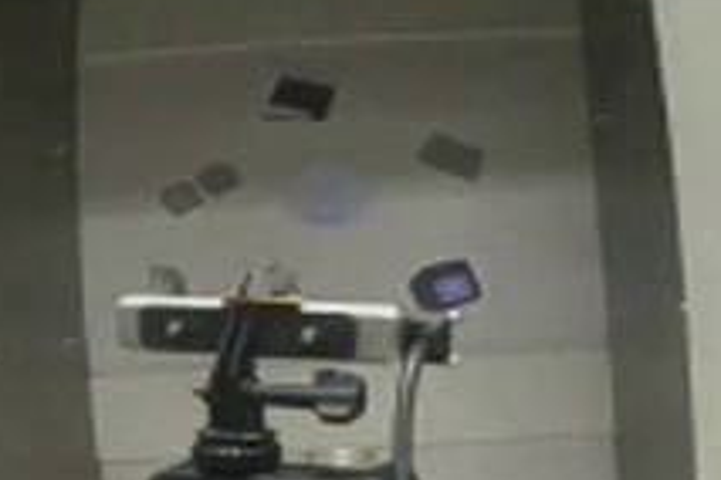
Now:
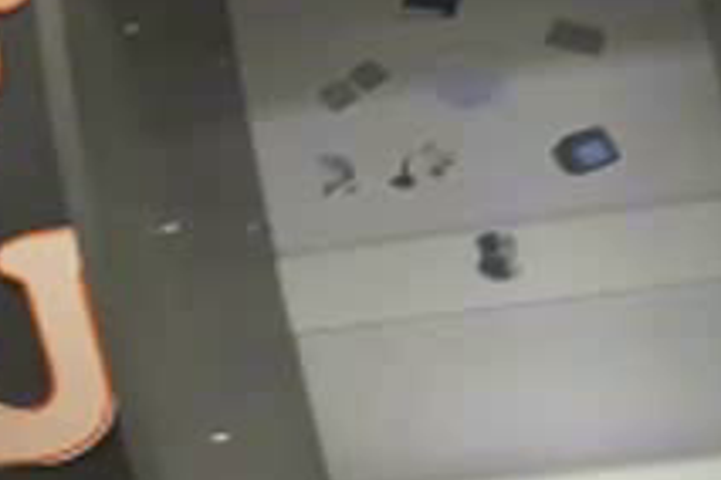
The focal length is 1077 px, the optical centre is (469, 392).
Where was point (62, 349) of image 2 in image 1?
out of view
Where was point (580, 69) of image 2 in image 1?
[452, 192]
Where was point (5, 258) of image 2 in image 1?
out of view
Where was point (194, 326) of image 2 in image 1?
out of view
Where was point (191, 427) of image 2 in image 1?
out of view
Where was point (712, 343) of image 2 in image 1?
out of view
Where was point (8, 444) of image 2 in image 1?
out of view
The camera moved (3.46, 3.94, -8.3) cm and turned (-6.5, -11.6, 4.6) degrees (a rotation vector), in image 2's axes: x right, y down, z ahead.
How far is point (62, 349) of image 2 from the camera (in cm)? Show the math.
Same point in image 1: out of view, so can't triangulate
Depth by eye ≈ 118.3 cm
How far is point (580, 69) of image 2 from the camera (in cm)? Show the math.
Same point in image 1: (452, 192)
Lens distortion: too large to triangulate
Depth by eye ≈ 88.8 cm
